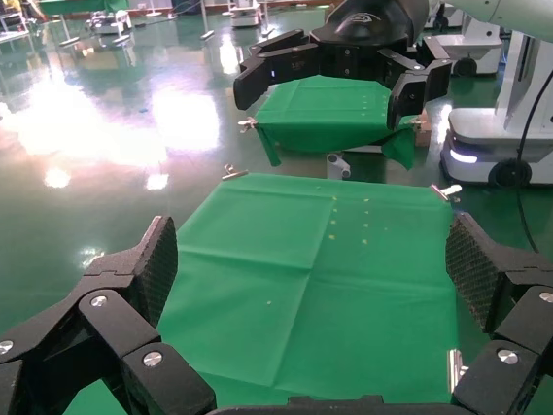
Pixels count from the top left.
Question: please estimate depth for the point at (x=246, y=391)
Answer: Roughly 604 mm from the viewpoint.

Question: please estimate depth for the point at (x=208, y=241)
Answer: Roughly 880 mm from the viewpoint.

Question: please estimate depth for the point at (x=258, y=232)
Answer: Roughly 905 mm from the viewpoint.

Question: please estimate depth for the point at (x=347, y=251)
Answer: Roughly 850 mm from the viewpoint.

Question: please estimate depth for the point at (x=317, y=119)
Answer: Roughly 1421 mm from the viewpoint.

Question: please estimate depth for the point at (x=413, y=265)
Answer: Roughly 808 mm from the viewpoint.

